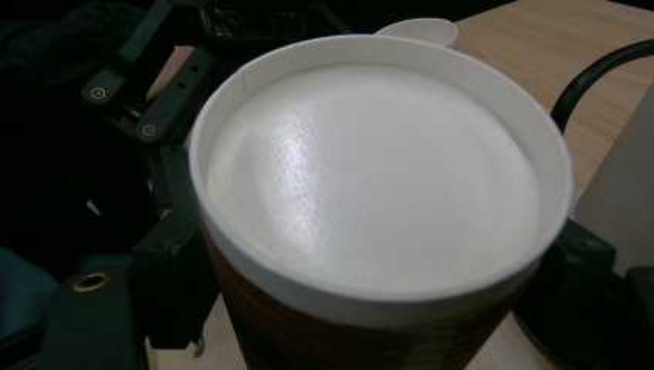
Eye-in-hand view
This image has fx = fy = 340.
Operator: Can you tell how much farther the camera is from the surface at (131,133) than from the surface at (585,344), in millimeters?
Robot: Approximately 66 millimeters.
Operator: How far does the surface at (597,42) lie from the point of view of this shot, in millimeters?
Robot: Approximately 372 millimeters.
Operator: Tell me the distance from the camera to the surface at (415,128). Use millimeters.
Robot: Approximately 88 millimeters.
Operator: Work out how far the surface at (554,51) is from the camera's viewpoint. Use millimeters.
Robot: Approximately 378 millimeters.
